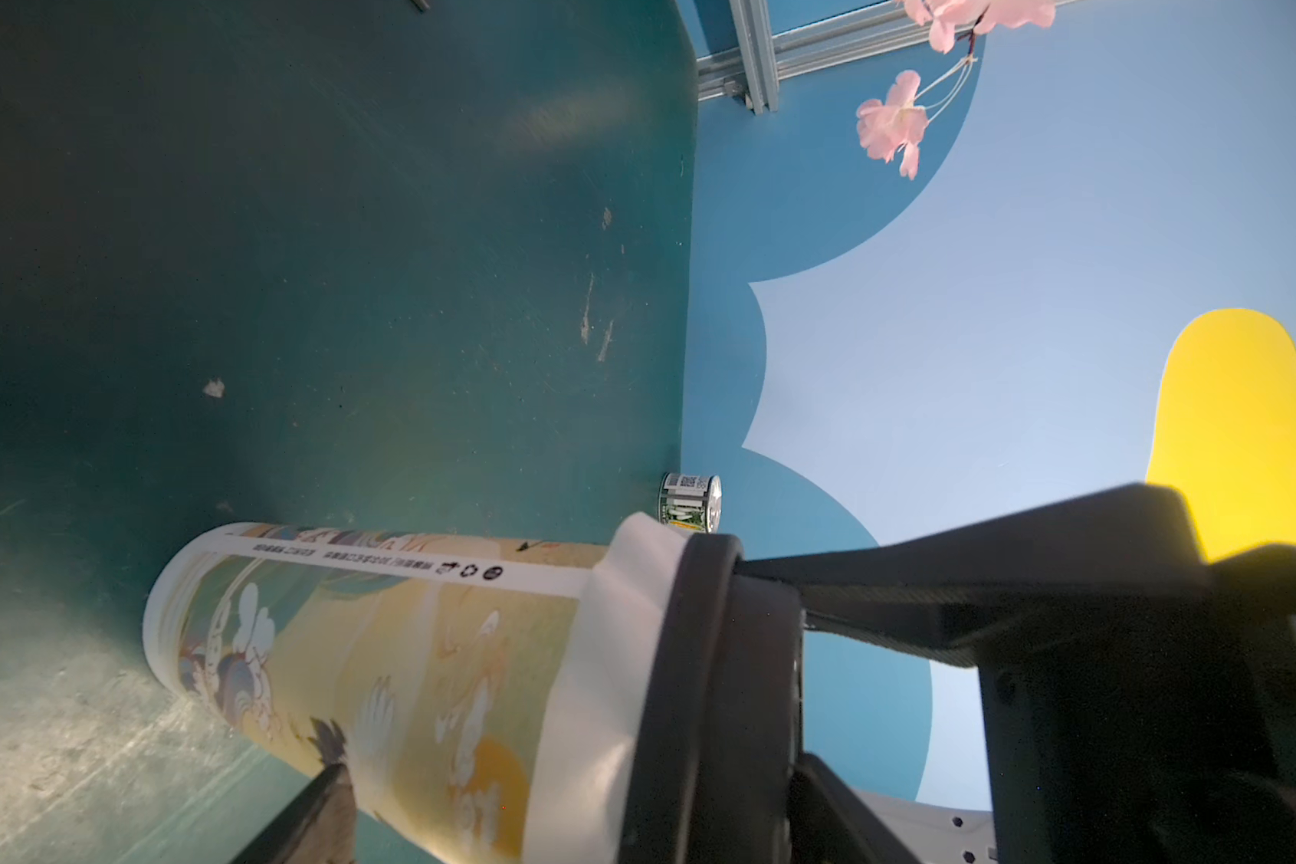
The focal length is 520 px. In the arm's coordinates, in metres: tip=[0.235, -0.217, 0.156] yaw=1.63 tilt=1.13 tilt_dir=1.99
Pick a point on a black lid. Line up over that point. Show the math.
Black lid: at (703, 694)
Going straight down, the gripper lands at: (206, 615)
Gap right in the picture ≈ -0.003 m
Gap up in the picture ≈ 0.017 m (measured parallel to the ground, though from here the point appears below the landing spot)
Picture right, in the arm's axes = (cos(yaw), sin(yaw)) = (cos(1.63), sin(1.63)) = (-0.059, 0.998)
Picture up, in the arm's axes = (-sin(yaw), cos(yaw)) = (-0.998, -0.059)
Move = gap right × picture right + gap up × picture up = -0.003 × (-0.059, 0.998) + 0.017 × (-0.998, -0.059) = (-0.017, -0.004) m
Goal = tip + move = (0.235, -0.217) + (-0.017, -0.004) = (0.218, -0.221) m
Length of the move = √((-0.017)² + (-0.004)²) = 0.017 m
Lined up already (within 0.02 m)? 0.017 < 0.02, so yes
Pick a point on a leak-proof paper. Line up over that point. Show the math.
Leak-proof paper: at (608, 694)
Going straight down, the gripper lands at: (206, 615)
Gap right in the picture ≈ -0.008 m (measured parallel to the ground, though from here the point appears right of the landing spot)
Gap up in the picture ≈ 0.017 m (measured parallel to the ground, though from here the point appears below the landing spot)
Picture right, in the arm's axes = (cos(yaw), sin(yaw)) = (cos(1.63), sin(1.63)) = (-0.059, 0.998)
Picture up, in the arm's axes = (-sin(yaw), cos(yaw)) = (-0.998, -0.059)
Move = gap right × picture right + gap up × picture up = -0.008 × (-0.059, 0.998) + 0.017 × (-0.998, -0.059) = (-0.016, -0.009) m
Goal = tip + move = (0.235, -0.217) + (-0.016, -0.009) = (0.219, -0.226) m
Length of the move = √((-0.016)² + (-0.009)²) = 0.018 m
Lined up already (within 0.02 m)? 0.018 < 0.02, so yes
